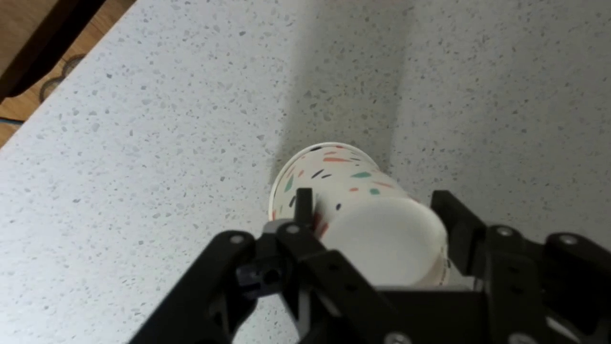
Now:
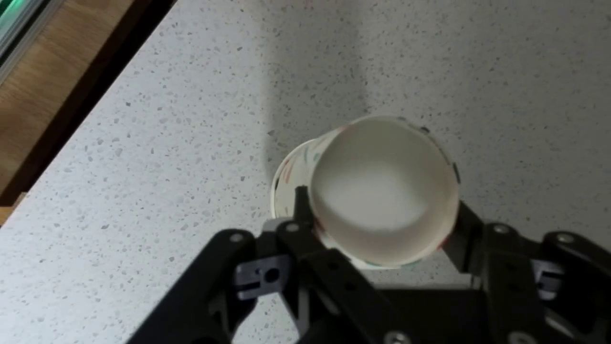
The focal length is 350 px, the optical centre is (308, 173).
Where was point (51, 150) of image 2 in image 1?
[35, 59]
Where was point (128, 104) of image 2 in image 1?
[108, 76]
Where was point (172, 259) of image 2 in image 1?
[141, 242]
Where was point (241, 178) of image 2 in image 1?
[221, 178]
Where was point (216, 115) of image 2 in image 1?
[205, 106]
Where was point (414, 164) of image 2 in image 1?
hidden
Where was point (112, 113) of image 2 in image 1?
[90, 83]
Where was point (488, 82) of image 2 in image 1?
[505, 125]
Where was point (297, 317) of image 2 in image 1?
on the gripper
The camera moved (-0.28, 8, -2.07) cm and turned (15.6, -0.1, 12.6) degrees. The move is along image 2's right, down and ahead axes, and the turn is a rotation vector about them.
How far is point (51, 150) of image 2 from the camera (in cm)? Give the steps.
In image 1: (35, 59)
Lens distortion: small
Without the rotation = (35, 59) rotated by (-15.6, 0.1, -12.6) degrees = (36, 217)
Shift in y = 217 − 150 = 67 px
Pixels from centre = 217 − 173 = 44 px
Depth = (focal length × move down − pixels from centre × move ahead) / shift = (350 × 8 − 44 × (-2.07)) / 67 = (2800 − (-91.08)) / 67 = 2891.08 / 67 = 43.2 cm
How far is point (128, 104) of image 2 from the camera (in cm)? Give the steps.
In image 1: (108, 76)
Lens distortion: small
Without the rotation = (108, 76) rotated by (-15.6, 0.1, -12.6) degrees = (107, 217)
Shift in y = 217 − 104 = 113 px
Pixels from centre = 217 − 173 = 44 px
Depth = (focal length × move down − pixels from centre × move ahead) / shift = (350 × 8 − 44 × (-2.07)) / 113 = (2800 − (-91.08)) / 113 = 2891.08 / 113 = 25.6 cm
